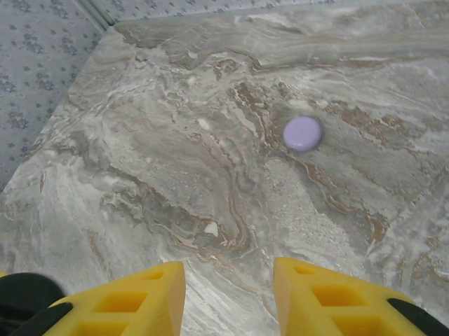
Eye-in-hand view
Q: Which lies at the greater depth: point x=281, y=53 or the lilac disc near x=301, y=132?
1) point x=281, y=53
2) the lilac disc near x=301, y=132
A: 1) point x=281, y=53
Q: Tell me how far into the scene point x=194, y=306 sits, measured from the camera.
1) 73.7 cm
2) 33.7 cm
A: 2) 33.7 cm
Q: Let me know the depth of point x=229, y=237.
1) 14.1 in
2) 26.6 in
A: 1) 14.1 in
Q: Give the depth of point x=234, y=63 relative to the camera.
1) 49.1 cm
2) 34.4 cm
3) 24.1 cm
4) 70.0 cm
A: 1) 49.1 cm
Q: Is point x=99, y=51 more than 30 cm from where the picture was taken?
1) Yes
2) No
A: 1) Yes
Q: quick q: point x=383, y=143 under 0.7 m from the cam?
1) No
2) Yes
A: 2) Yes
